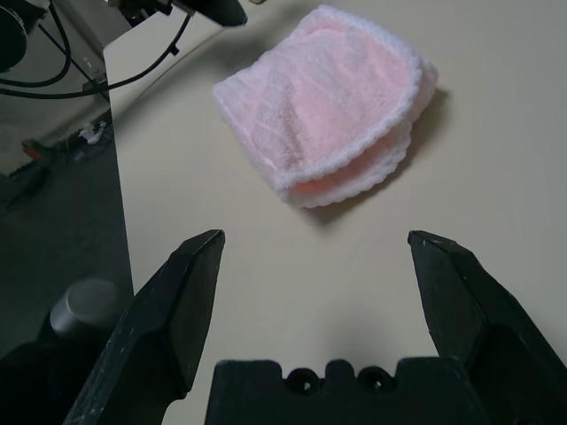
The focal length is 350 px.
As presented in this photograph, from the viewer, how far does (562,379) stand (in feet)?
0.209

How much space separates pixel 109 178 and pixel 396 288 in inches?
77.50

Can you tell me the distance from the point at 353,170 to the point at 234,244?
91mm

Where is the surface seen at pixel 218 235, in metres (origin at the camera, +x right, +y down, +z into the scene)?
(-0.020, 0.008, 0.118)

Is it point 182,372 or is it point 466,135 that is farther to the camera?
point 466,135

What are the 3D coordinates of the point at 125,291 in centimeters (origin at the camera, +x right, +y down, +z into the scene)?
(-21.2, 11.0, 47.9)

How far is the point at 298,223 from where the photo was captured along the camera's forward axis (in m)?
0.222

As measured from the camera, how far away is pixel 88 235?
1636 mm

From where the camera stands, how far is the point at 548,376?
6.4 centimetres

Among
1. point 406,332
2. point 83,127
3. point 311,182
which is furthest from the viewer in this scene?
point 83,127

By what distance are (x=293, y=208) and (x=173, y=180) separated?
12.9 centimetres

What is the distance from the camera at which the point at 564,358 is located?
131 millimetres

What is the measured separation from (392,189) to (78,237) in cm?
178.2

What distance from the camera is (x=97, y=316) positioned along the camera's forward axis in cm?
44.7

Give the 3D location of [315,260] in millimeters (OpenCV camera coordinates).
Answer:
(22, 28, 201)

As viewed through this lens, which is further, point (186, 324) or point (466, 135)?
point (466, 135)

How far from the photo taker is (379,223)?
19.9 cm

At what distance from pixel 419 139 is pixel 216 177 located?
154 mm

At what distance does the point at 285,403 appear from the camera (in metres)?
0.057

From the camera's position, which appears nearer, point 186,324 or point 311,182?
point 186,324

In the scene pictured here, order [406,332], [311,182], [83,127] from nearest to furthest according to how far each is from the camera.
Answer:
[406,332]
[311,182]
[83,127]

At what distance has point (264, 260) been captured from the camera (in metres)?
0.215

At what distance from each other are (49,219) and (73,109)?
2.400 feet
